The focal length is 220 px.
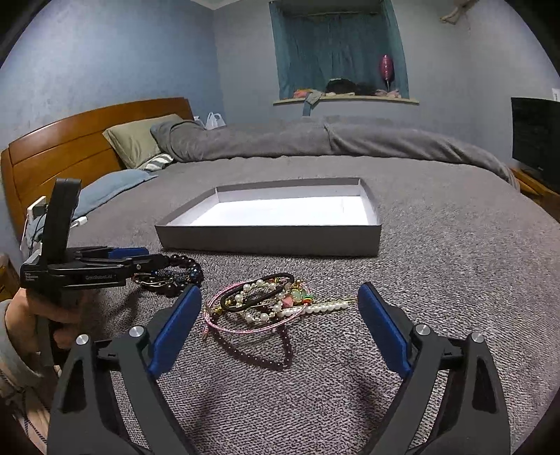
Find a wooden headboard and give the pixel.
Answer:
(63, 151)

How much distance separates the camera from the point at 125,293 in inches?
7.73

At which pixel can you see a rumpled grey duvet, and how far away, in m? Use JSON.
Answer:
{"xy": [315, 140], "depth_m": 0.781}

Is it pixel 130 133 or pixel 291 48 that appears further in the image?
pixel 291 48

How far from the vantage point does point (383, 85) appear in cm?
207.0

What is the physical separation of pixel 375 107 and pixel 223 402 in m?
2.473

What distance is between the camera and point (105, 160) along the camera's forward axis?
3.307 feet

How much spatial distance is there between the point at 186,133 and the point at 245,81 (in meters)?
1.491

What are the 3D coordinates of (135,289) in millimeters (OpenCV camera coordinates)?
(-163, 69, 204)

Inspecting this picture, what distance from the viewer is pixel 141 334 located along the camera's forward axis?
63 millimetres

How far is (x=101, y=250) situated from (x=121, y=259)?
0.071m

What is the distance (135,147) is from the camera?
1.067 meters

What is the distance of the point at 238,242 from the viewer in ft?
0.796

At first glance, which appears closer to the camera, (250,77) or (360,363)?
(360,363)

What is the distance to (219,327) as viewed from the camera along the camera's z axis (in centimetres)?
15.8

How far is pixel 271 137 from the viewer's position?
0.880 meters

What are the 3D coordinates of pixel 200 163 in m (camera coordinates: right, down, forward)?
(-0.387, -0.335, 1.008)

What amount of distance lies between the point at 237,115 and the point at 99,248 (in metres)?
2.579

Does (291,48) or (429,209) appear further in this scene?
(291,48)
